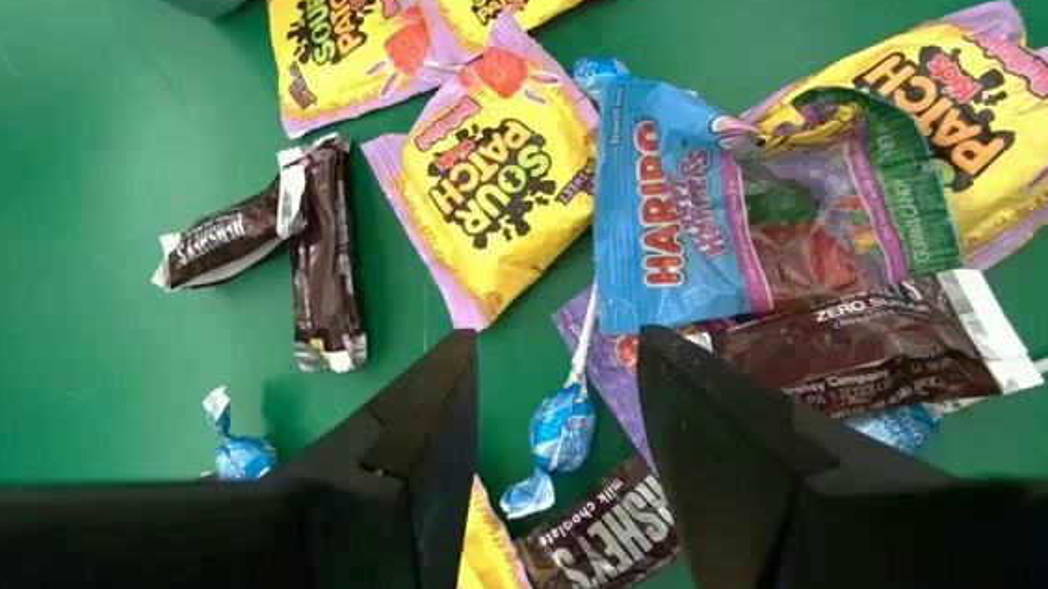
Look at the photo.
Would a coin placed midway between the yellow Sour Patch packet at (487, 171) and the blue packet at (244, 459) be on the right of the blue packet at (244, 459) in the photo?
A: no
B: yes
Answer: B
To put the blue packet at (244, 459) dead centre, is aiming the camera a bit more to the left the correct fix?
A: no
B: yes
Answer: B
